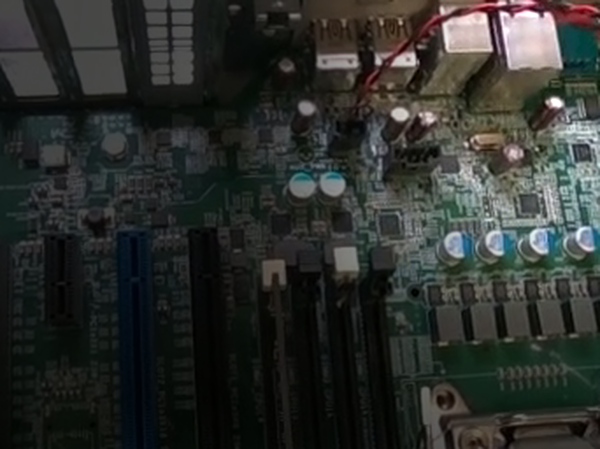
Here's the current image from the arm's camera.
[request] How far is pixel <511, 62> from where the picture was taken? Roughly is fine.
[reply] 205 millimeters
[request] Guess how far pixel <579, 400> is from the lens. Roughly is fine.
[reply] 209 millimeters
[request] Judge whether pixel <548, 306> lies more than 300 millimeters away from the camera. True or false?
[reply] false
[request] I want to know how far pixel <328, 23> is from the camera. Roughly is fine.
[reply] 213 millimeters
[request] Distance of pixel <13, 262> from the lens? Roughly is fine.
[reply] 195 millimeters
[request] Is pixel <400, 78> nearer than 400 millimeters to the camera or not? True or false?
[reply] true
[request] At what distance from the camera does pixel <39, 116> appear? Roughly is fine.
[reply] 209 millimeters
